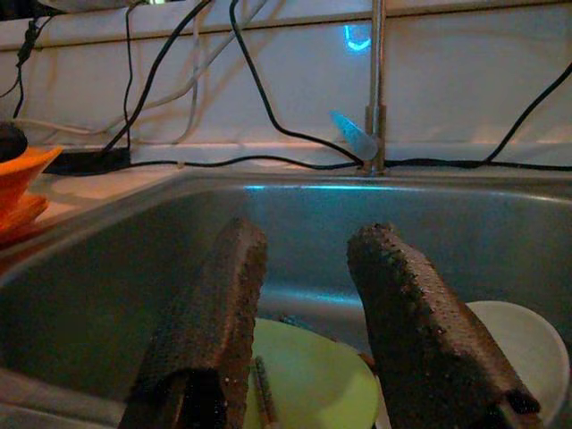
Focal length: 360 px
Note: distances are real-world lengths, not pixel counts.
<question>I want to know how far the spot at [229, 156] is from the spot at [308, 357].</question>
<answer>32.1 cm.</answer>
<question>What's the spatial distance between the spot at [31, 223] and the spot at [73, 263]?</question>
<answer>6.9 cm.</answer>
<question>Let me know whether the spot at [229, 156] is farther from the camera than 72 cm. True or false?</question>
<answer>False.</answer>
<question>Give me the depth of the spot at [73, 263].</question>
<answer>29.4 cm.</answer>
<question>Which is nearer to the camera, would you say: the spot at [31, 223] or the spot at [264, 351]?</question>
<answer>The spot at [31, 223].</answer>
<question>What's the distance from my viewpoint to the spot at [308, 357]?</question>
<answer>38.7 cm.</answer>
